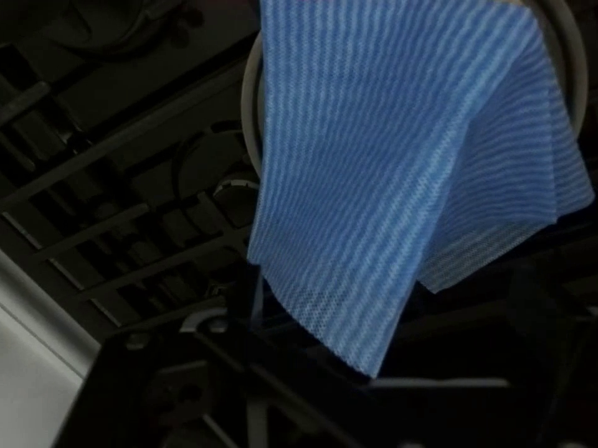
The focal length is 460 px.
**Question:** Which is more close to camera, the spot at pixel x=532, y=326 or the spot at pixel x=154, y=328?
(A) the spot at pixel x=532, y=326 (B) the spot at pixel x=154, y=328
**Answer:** (A) the spot at pixel x=532, y=326

**Question:** Going by depth from the camera, is the spot at pixel x=167, y=102 the nearer one relative to the spot at pixel x=198, y=308?
(A) No (B) Yes
**Answer:** (B) Yes

**Question:** The spot at pixel x=532, y=326 from the spot at pixel x=198, y=308, distance?
(A) 30.8 cm (B) 9.1 cm (C) 16.7 cm
**Answer:** (A) 30.8 cm

**Question:** Which one's further back, the spot at pixel x=268, y=328 or the spot at pixel x=570, y=50?
(A) the spot at pixel x=268, y=328 (B) the spot at pixel x=570, y=50
**Answer:** (A) the spot at pixel x=268, y=328

**Question:** How far off is the spot at pixel x=213, y=301 from whoever took this picture?
(A) 13.2 cm (B) 39.3 cm (C) 7.6 cm (D) 22.8 cm
**Answer:** (B) 39.3 cm

